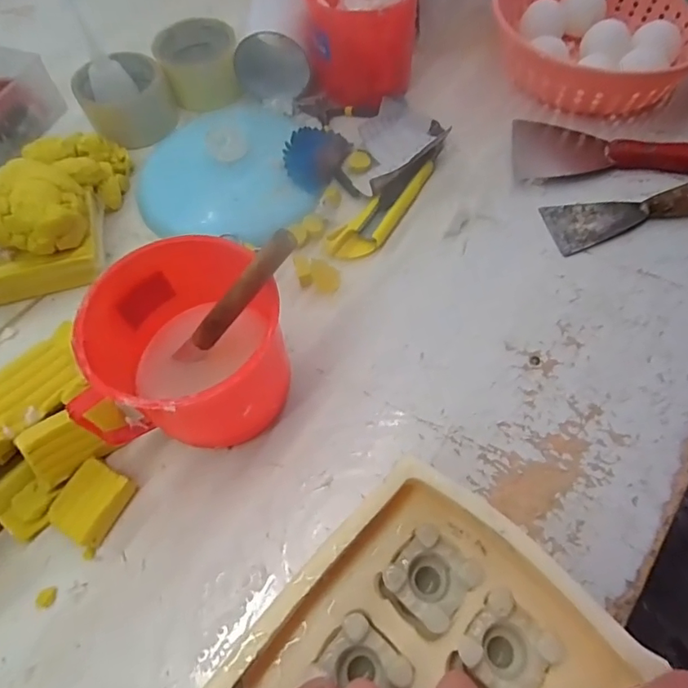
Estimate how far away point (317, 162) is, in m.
0.49
